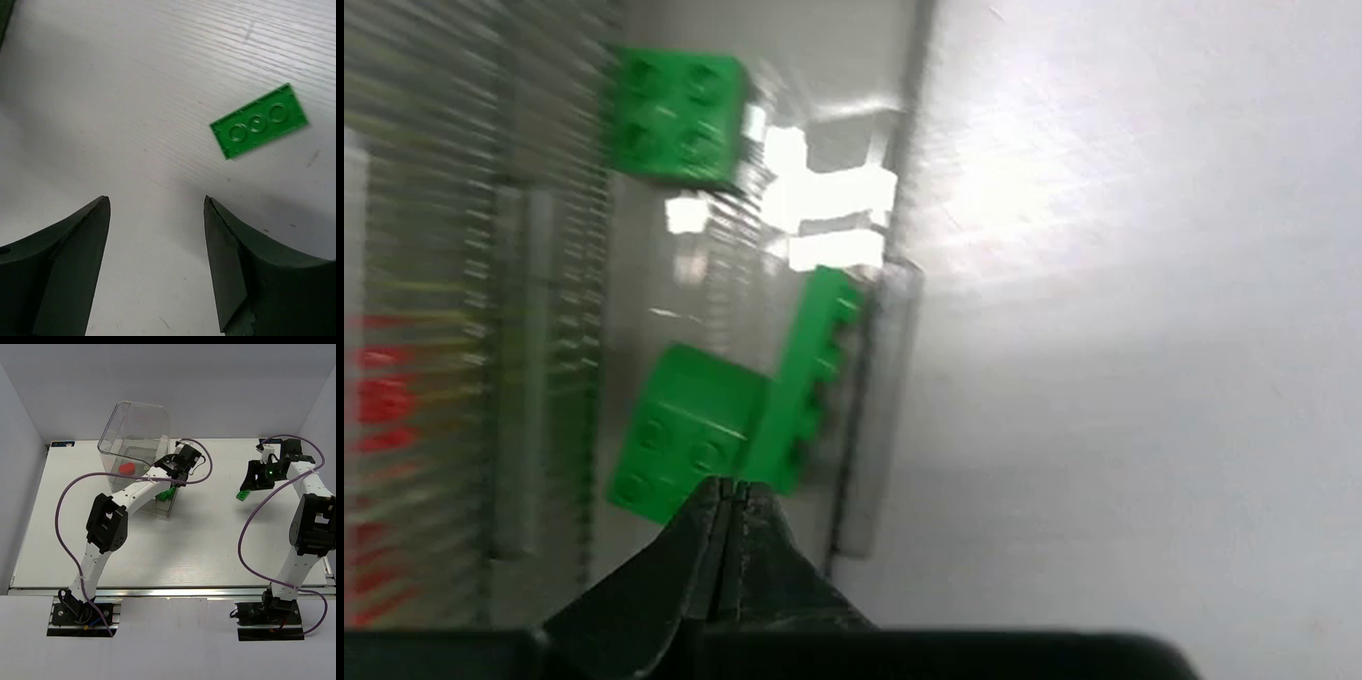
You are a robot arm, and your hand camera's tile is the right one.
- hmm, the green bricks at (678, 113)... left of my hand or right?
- Left.
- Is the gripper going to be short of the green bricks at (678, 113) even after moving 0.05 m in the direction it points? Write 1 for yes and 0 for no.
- 1
